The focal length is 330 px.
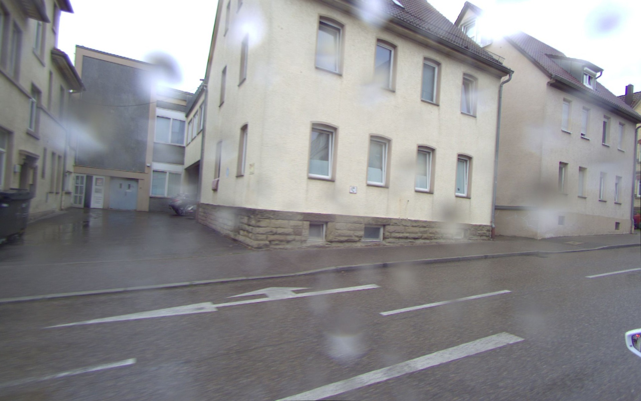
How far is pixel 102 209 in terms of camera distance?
73.0ft

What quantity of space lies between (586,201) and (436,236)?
11.6 metres

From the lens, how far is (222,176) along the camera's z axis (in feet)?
40.2

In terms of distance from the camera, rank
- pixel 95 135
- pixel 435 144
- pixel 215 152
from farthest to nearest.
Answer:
pixel 95 135, pixel 215 152, pixel 435 144

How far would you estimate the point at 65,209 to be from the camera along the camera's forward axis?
17490 millimetres

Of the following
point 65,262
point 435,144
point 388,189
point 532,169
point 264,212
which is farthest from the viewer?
point 532,169

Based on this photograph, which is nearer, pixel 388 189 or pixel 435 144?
pixel 388 189

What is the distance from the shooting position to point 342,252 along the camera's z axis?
9929 mm

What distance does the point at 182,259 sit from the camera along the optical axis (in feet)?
24.2

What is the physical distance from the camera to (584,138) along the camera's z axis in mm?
17500

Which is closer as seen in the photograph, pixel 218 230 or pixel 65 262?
pixel 65 262

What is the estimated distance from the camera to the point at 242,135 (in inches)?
430

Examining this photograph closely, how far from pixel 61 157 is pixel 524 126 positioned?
2464cm

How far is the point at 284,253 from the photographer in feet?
29.4

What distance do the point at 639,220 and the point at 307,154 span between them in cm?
2776

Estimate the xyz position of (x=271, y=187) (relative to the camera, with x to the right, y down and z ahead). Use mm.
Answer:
(-1404, -416, 9011)

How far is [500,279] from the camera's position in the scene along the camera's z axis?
16.6 m

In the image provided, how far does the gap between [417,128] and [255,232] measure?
22.1 feet

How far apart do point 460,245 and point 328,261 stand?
4564mm

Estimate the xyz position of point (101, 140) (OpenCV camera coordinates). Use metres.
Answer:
(-14.82, -3.99, 21.97)

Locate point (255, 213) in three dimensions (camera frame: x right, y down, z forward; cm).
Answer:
(-180, 28, 877)

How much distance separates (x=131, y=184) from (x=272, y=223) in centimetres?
1868
